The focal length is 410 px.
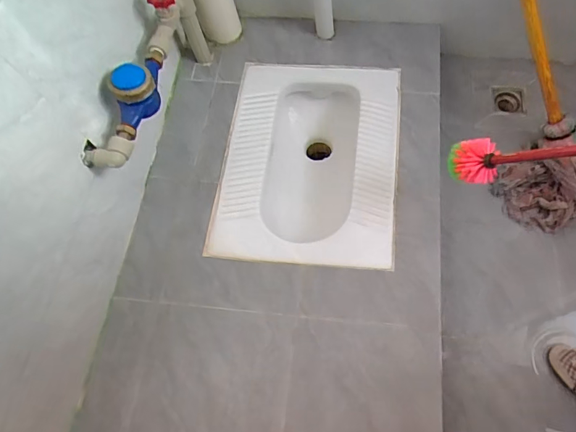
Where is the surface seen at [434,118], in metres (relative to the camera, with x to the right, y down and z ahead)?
(0.390, -0.259, 1.067)

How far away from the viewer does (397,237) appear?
93.1 cm

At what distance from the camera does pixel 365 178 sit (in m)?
1.003

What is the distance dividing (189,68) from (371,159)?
57.8 cm

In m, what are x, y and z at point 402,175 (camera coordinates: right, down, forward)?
(0.285, -0.100, 0.996)

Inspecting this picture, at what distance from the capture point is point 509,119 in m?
1.203

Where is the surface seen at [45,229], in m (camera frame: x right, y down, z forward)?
(-0.406, 0.024, 0.734)

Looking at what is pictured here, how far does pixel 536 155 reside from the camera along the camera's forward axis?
2.164 ft

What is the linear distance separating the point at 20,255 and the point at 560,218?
1.161 meters

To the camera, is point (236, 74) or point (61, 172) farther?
point (236, 74)

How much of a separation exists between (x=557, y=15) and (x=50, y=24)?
123.4 centimetres

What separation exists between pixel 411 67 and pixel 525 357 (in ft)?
2.769

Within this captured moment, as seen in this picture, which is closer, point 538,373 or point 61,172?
point 61,172

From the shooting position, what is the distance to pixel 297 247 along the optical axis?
947 mm

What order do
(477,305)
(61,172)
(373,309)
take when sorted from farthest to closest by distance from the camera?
1. (477,305)
2. (373,309)
3. (61,172)

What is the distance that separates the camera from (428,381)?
781 millimetres

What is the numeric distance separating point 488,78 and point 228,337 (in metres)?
1.093

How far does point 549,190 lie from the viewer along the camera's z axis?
1.004 meters

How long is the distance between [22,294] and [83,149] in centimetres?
28.1

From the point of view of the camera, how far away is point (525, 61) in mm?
1210

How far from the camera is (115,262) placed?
943 millimetres

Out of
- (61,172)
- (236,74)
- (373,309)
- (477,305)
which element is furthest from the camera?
(236,74)

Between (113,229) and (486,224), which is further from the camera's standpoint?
(486,224)
